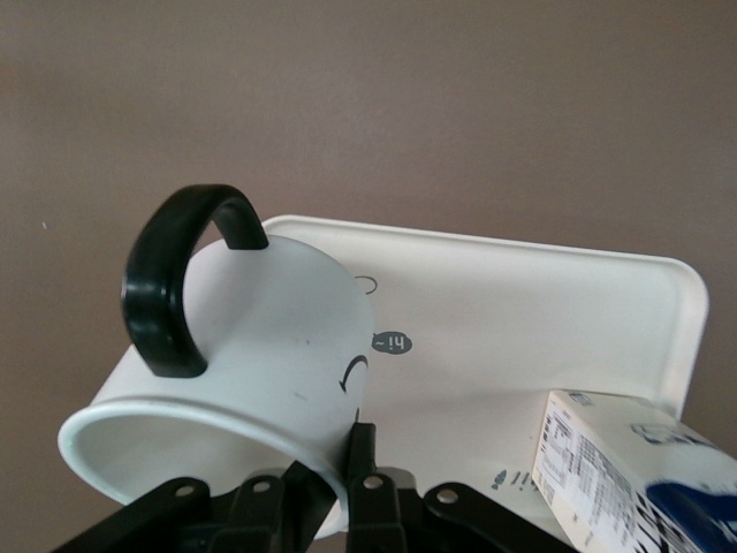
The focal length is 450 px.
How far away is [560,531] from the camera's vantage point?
33.1cm

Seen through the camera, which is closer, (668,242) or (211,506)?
(211,506)

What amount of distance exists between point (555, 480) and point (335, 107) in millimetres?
280

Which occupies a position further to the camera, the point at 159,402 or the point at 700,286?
the point at 700,286

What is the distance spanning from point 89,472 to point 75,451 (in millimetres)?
15

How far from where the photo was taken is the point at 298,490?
0.119m

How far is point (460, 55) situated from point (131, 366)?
0.836ft

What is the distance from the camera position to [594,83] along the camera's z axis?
0.920 ft

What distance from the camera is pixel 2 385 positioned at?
312 mm

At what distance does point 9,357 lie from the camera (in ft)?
1.012

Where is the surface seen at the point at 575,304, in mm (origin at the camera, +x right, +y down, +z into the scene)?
(139, 16, 303)

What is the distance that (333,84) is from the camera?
279 millimetres

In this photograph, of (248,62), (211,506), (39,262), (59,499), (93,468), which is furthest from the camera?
(59,499)

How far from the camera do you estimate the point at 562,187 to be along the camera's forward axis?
292mm

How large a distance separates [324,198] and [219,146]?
0.074m

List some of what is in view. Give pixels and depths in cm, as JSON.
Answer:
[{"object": "cup", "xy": [242, 358], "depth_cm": 13.0}]

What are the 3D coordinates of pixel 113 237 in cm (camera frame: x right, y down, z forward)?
(-17.2, -2.9, 29.5)

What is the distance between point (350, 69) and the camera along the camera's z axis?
0.911 ft
